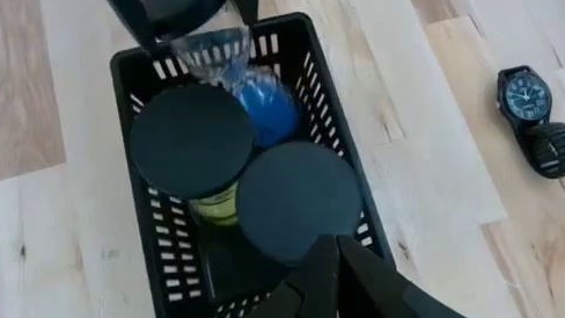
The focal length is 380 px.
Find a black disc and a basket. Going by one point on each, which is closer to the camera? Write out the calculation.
Black disc: at (190, 132), depth ≈ 14.2 cm
Basket: at (200, 254), depth ≈ 23.0 cm
Compare the depths: 14.2 < 23.0
Answer: black disc
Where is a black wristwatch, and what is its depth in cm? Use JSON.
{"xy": [552, 144], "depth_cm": 22.9}
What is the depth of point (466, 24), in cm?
27.8
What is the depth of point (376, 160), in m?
0.249
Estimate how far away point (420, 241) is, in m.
0.236
